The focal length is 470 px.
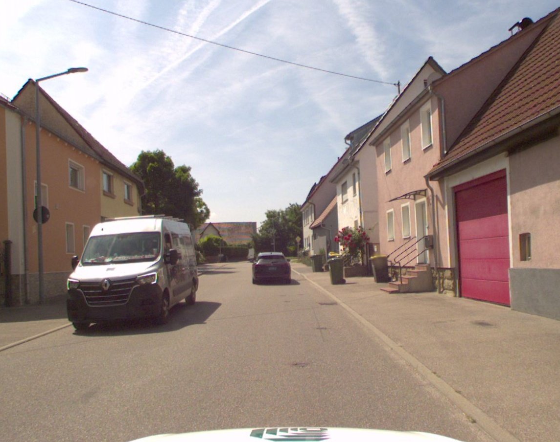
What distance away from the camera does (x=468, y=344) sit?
22.8 ft

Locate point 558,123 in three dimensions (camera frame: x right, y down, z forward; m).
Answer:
(4.82, -1.64, 8.31)

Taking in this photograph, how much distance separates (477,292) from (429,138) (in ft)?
17.4

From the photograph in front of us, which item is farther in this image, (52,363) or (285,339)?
(285,339)

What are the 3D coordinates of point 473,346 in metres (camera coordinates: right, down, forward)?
(2.80, 1.81, 6.78)

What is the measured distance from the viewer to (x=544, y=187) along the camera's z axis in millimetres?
8870

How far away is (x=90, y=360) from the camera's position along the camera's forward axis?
707 cm

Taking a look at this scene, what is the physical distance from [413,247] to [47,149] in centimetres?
1367

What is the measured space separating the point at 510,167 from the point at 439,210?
3.71 metres

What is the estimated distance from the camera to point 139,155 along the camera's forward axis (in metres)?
39.0

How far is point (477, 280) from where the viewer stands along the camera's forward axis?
11916mm

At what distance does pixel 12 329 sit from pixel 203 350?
19.6 ft

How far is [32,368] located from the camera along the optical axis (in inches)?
265

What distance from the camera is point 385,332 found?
8.31m

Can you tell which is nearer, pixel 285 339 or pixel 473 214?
pixel 285 339

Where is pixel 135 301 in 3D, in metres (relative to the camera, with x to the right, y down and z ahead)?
(-3.10, 1.72, 10.09)

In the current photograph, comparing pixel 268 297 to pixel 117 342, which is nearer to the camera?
pixel 117 342

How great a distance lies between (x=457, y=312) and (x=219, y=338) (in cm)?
517

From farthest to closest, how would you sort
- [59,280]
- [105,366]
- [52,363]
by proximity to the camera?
[59,280] → [52,363] → [105,366]

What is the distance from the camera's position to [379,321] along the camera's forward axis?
380 inches

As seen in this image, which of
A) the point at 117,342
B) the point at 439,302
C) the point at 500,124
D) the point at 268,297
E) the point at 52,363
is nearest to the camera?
the point at 52,363

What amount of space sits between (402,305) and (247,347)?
5.46 meters

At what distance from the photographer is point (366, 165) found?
23757 mm
